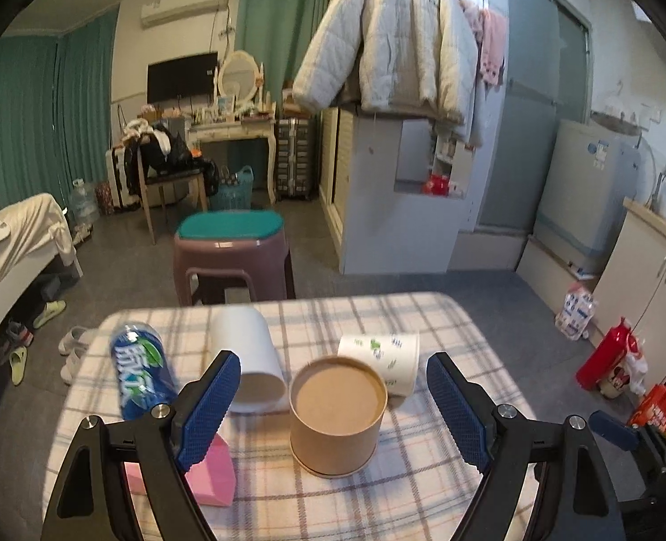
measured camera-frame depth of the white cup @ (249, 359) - 9.0 in
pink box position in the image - (208, 476)
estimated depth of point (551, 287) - 48.6 in
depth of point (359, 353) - 10.4 in
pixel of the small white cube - can't see any small white cube
